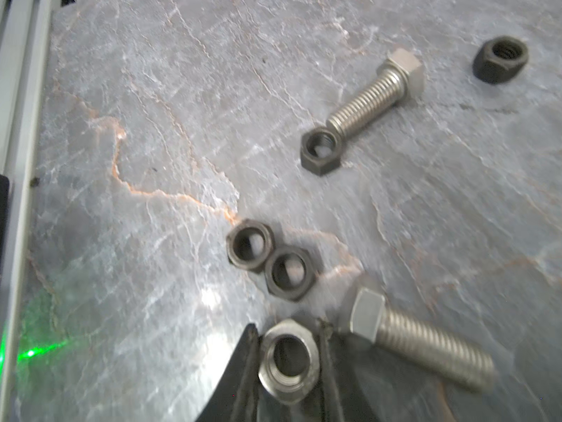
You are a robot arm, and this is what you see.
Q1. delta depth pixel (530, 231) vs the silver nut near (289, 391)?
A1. Approx. 0.04 m

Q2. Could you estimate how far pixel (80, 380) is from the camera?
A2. Approx. 0.11 m

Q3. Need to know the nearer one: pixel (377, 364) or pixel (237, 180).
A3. Pixel (377, 364)

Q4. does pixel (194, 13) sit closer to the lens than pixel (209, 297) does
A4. Nope

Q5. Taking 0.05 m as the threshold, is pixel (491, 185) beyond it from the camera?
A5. Yep

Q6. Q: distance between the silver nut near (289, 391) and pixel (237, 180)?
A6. Approx. 0.10 m

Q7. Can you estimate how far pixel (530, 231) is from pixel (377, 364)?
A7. Approx. 0.09 m

